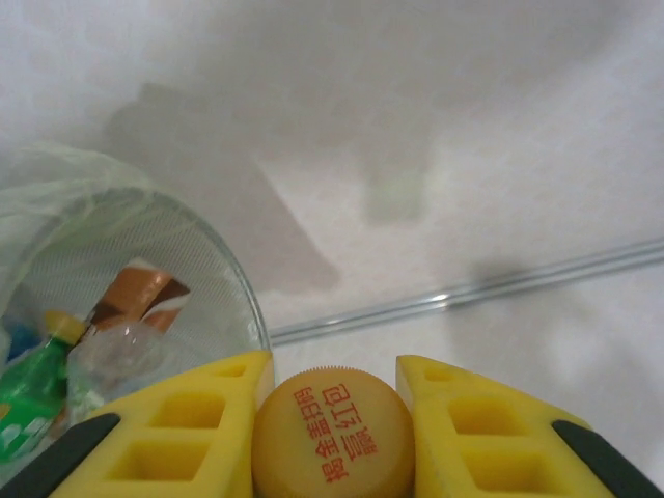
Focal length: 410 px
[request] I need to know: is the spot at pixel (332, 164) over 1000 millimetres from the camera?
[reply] no
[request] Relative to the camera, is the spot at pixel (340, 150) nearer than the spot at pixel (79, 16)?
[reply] no
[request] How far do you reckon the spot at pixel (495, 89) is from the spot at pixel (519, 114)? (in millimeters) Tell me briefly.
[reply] About 51 millimetres, straight-line.
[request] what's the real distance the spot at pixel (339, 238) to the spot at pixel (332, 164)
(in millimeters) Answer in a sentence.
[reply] I'd say 160 millimetres.
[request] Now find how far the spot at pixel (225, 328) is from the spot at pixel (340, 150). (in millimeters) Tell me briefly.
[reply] Roughly 249 millimetres.
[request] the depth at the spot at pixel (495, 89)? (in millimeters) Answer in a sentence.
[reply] The depth is 434 millimetres.
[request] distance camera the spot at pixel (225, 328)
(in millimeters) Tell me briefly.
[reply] Maybe 387 millimetres.
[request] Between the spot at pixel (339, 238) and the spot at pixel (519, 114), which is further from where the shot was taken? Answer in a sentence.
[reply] I'd go with the spot at pixel (339, 238).
